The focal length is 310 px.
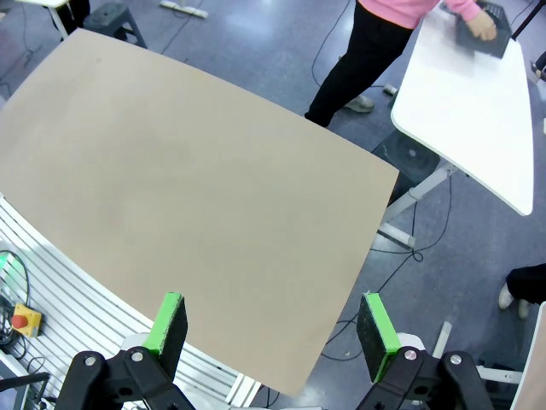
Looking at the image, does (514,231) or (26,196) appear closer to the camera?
(26,196)

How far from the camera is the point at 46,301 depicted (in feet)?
2.22

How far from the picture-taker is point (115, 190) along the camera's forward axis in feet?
2.16

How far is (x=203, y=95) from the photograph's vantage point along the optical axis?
0.76 metres

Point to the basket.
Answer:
(470, 37)

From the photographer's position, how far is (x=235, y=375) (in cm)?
68.4

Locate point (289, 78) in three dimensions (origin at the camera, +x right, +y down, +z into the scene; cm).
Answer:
(10.0, -87.9, 191.3)

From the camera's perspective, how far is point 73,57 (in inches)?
30.64

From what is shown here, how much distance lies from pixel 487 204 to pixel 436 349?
1.06 meters

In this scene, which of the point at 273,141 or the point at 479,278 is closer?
the point at 273,141

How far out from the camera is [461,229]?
1705mm

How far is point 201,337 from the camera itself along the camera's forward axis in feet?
1.91

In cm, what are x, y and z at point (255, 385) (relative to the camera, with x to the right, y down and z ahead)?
(-4.7, 42.9, 68.0)

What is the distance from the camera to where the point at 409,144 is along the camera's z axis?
1338mm

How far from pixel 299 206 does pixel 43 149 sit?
0.71 meters

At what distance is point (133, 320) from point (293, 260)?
0.44 meters

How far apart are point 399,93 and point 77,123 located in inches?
37.12

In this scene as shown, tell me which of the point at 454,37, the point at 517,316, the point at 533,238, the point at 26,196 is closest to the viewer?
the point at 26,196
